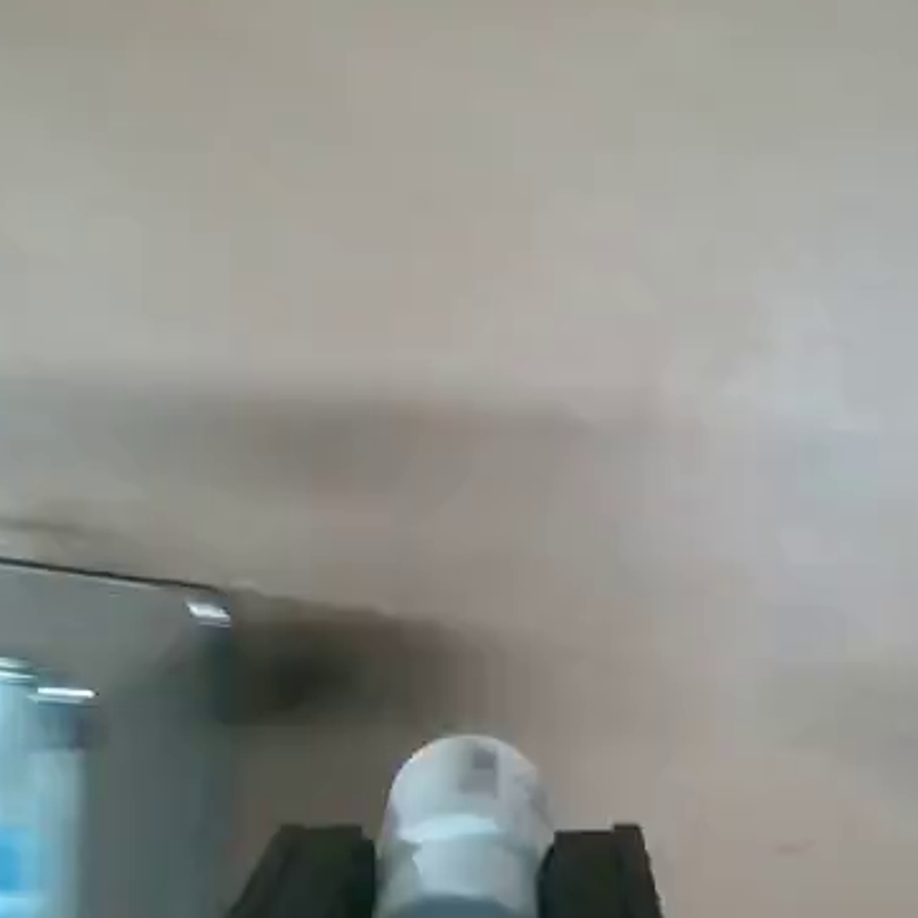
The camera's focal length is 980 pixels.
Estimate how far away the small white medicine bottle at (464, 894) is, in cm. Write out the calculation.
True span: about 2.1 cm
Opposite edges: (377, 887), (536, 900)
Span in the image = sqrt((536 - 377)^2 + (900 - 887)^2) = 160 px
Distance = focal length * true span / span in the image = 980 * 2.1 / 160 = 12.9 cm
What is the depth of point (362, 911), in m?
0.125
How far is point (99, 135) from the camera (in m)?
0.302
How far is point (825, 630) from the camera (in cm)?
31.9
